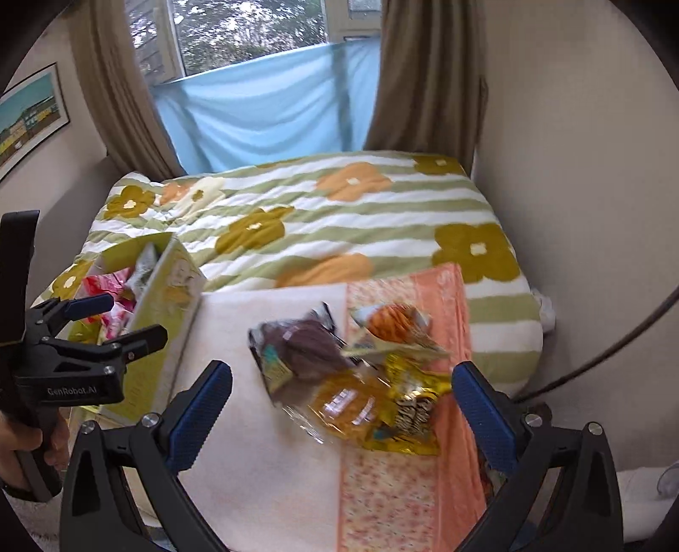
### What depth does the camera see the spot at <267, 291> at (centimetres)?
40.2 centimetres

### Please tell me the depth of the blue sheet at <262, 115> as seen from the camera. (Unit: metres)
1.118 metres

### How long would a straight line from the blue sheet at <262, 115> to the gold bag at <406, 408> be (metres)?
1.446 metres

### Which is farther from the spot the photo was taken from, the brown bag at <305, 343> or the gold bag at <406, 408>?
the brown bag

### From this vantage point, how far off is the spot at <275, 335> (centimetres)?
27.1 centimetres

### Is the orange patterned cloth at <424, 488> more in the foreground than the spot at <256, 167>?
yes

